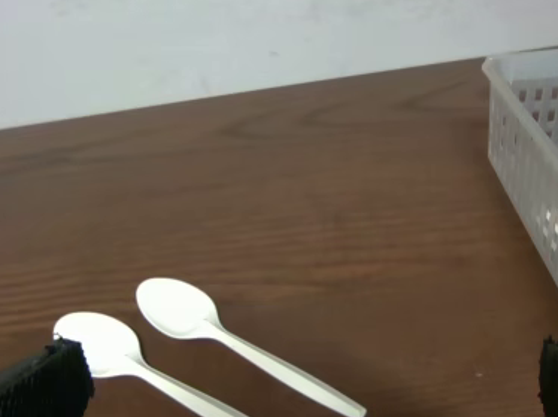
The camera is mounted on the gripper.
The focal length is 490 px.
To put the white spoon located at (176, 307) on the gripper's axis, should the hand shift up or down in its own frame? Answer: down
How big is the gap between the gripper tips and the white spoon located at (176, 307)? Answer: 24.3 centimeters
